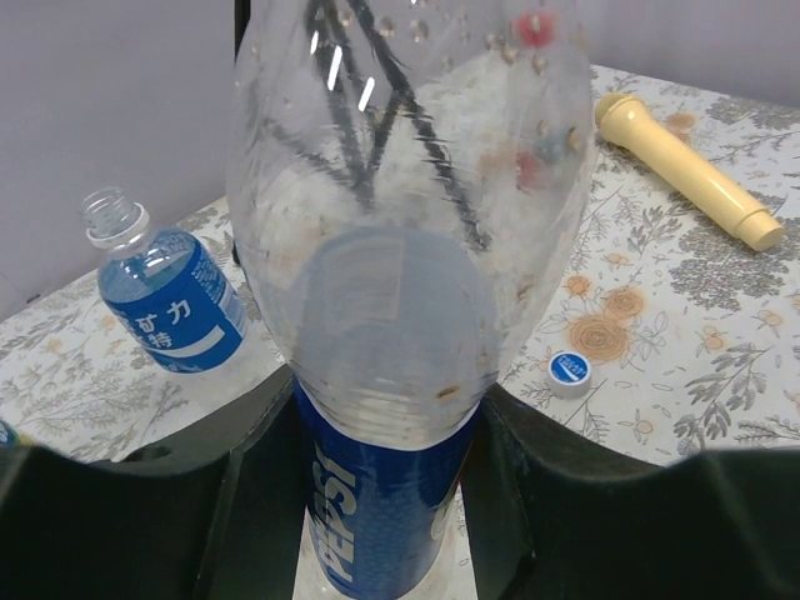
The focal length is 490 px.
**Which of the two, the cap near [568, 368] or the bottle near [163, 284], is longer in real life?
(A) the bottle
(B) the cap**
A

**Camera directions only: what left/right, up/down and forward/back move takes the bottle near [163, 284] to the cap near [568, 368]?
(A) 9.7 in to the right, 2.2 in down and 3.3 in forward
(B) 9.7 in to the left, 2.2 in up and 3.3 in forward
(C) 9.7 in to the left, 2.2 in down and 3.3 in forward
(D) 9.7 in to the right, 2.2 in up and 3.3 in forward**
A

